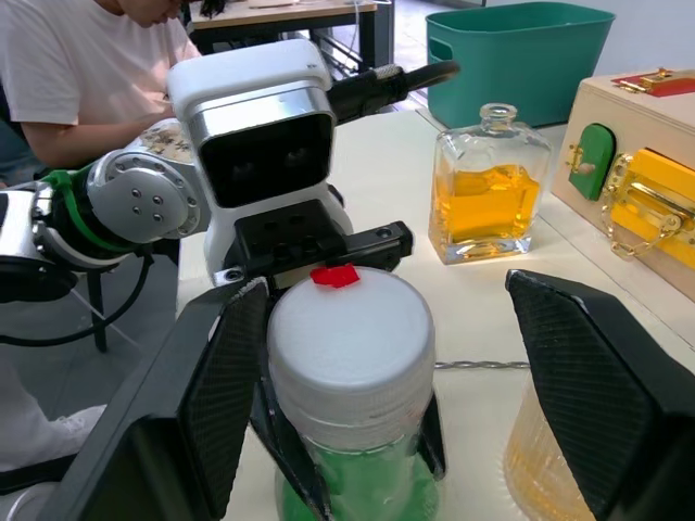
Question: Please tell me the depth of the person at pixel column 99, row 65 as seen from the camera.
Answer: That's 0.894 m.

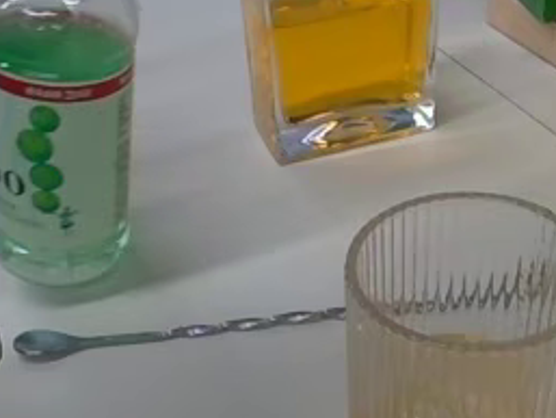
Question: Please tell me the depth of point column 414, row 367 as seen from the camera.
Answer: That's 0.228 m.

